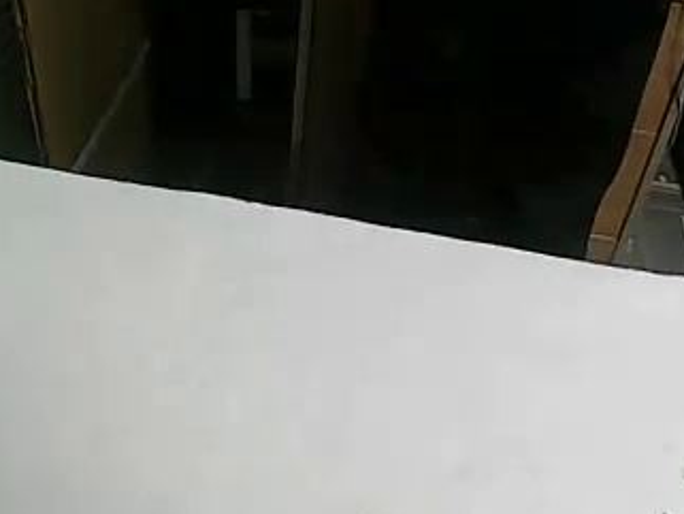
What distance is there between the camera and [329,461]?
17.07 inches

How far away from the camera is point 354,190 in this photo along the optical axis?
1.51 meters

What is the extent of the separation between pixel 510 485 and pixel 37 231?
0.954 feet

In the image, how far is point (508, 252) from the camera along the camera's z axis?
575 mm

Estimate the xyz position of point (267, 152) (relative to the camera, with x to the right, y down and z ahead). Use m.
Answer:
(-0.160, -0.225, 2.149)

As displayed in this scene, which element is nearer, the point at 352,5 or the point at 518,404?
the point at 518,404

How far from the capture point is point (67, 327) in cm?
48.6

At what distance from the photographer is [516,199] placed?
4.507 feet

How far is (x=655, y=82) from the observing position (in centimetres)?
153.3

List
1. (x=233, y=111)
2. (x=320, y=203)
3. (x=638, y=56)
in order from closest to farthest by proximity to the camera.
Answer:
1. (x=638, y=56)
2. (x=320, y=203)
3. (x=233, y=111)

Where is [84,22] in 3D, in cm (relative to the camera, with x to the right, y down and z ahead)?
(-40.6, -36.8, 162.3)

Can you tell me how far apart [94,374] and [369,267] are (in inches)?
6.52

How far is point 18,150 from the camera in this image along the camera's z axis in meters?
1.44

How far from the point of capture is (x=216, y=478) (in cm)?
42.0

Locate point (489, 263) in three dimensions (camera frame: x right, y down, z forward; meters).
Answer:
(0.087, 0.003, 0.565)

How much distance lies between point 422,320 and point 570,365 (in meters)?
0.08

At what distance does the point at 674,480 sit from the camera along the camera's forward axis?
444 millimetres

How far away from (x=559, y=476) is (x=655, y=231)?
6.538 feet

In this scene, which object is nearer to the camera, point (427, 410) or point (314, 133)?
point (427, 410)

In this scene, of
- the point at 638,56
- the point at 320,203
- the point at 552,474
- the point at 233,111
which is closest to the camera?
the point at 552,474

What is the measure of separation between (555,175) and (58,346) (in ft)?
3.22

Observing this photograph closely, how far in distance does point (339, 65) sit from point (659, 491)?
1170 mm
